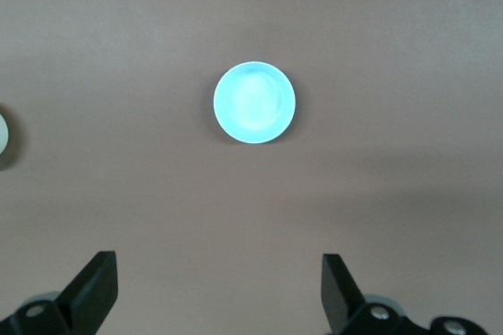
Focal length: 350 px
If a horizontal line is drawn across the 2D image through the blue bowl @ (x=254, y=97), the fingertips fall below it.
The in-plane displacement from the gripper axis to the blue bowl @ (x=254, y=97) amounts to 2.9 centimeters right and 7.3 centimeters up.
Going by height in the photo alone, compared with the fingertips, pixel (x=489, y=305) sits lower.
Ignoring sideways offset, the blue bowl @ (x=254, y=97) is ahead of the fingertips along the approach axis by 39.7 centimeters.
